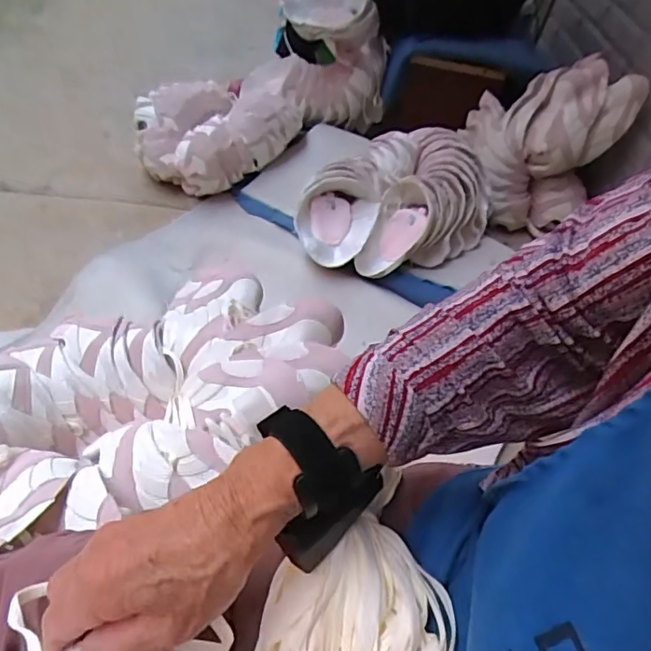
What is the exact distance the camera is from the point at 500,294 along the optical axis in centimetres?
29.0

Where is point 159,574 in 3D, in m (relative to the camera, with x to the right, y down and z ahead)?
(-0.077, 0.115, 0.249)

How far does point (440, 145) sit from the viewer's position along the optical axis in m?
1.21

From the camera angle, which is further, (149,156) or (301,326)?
(149,156)

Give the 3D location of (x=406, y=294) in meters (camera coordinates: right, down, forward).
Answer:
(0.164, -0.063, 1.090)

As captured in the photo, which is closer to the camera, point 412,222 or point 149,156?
point 412,222

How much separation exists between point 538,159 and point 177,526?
46.04 inches

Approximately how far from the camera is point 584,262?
270 mm

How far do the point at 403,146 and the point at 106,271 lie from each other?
0.70 meters

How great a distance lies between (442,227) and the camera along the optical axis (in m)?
1.11

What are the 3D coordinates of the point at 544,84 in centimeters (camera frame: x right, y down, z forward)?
(47.4, -52.2, 116.5)

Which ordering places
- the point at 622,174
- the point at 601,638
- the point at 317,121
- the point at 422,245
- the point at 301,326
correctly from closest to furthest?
the point at 601,638
the point at 301,326
the point at 422,245
the point at 622,174
the point at 317,121

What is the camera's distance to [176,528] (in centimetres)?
25.7

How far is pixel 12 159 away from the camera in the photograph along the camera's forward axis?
1337 millimetres

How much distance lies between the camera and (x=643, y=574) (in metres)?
0.19

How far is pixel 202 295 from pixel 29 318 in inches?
17.45

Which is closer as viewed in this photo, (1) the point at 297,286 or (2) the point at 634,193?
(2) the point at 634,193

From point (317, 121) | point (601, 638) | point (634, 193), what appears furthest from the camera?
point (317, 121)

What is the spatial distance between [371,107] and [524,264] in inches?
51.23

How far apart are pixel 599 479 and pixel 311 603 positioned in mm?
179

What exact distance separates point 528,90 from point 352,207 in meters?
0.47

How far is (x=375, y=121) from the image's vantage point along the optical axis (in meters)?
1.53

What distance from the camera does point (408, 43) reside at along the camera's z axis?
1.38 meters
